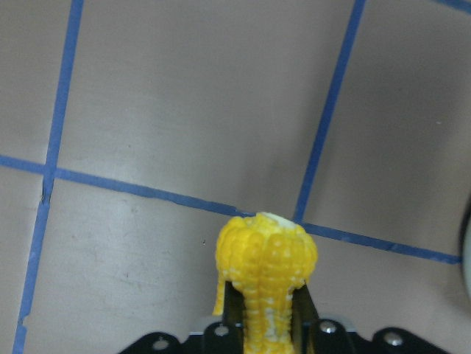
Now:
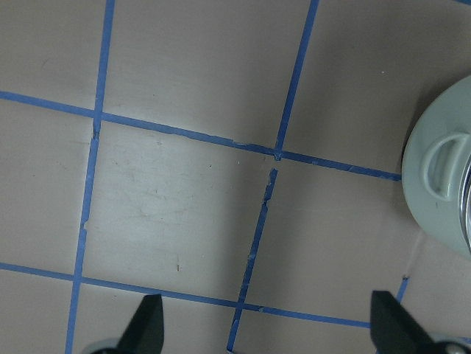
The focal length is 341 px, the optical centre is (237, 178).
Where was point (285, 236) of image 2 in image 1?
hidden
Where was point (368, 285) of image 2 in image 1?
out of view
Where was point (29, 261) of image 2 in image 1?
out of view
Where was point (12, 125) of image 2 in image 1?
out of view
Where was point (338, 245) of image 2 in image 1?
hidden
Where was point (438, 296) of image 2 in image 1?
out of view
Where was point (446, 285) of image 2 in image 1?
out of view
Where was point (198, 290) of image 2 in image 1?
out of view
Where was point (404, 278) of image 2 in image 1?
out of view
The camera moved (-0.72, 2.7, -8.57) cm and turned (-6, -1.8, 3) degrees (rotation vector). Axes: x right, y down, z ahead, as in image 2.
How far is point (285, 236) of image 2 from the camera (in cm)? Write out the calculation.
Match in image 1: hidden, so can't triangulate
Estimated depth ≈ 48.9 cm
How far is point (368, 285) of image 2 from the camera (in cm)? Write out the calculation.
Match in image 1: out of view, so can't triangulate
Estimated depth ≈ 51.5 cm
